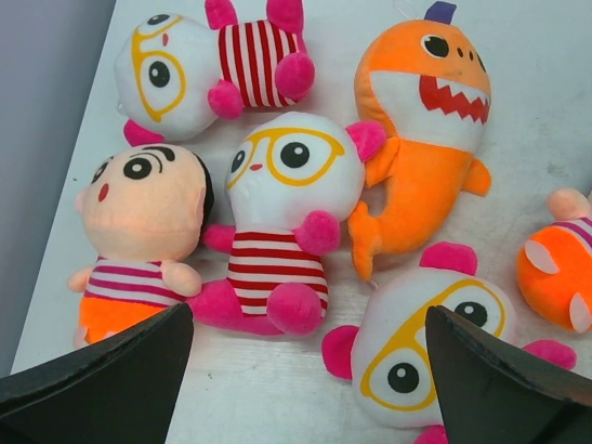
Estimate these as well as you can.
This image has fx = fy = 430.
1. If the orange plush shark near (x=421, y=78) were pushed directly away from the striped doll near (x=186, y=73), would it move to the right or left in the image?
Right
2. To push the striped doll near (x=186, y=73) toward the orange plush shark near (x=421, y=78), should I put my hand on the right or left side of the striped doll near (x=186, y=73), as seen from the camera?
Left
